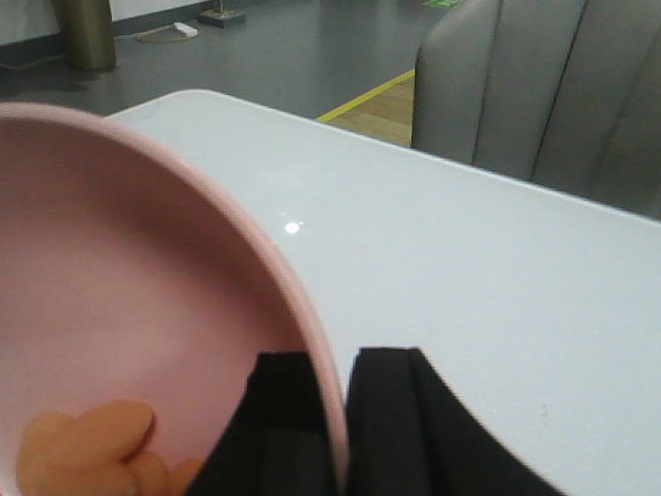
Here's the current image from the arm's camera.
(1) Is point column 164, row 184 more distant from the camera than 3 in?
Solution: yep
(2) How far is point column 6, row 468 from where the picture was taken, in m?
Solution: Somewhere near 0.157 m.
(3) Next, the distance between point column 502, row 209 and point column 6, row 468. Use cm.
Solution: Straight line: 54.1 cm.
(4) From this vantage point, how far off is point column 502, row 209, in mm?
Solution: Depth: 620 mm.
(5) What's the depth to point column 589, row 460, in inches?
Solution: It's roughly 14.7 in from the lens.
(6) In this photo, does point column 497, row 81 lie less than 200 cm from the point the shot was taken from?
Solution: yep
